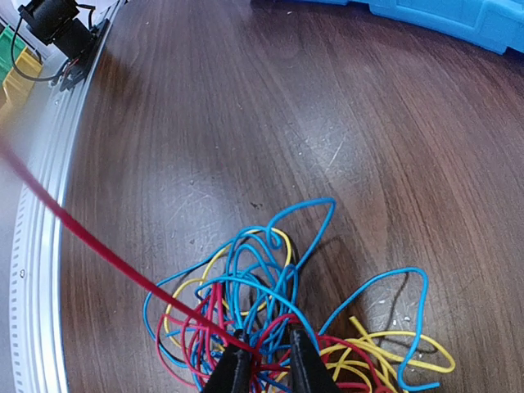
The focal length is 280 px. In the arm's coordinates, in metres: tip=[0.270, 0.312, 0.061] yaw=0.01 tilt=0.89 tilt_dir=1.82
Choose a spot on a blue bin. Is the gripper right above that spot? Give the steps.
Blue bin: at (459, 22)
Going straight down, the gripper lands at: (287, 338)
Offset right in the image ≈ 0.148 m
Offset up in the image ≈ 0.187 m
Image right, in the arm's axes = (cos(yaw), sin(yaw)) = (cos(0.01), sin(0.01)) = (1.000, 0.010)
Image up, in the arm's axes = (-sin(yaw), cos(yaw)) = (-0.010, 1.000)
Move = offset right × image right + offset up × image up = 0.148 × (1.000, 0.010) + 0.187 × (-0.010, 1.000) = (0.146, 0.188) m
Goal = tip + move = (0.270, 0.312) + (0.146, 0.188) = (0.416, 0.500) m
Distance to move = √(0.146² + 0.188²) = 0.238 m
Lined up (within 0.02 m)? 0.238 ≥ 0.02, so no
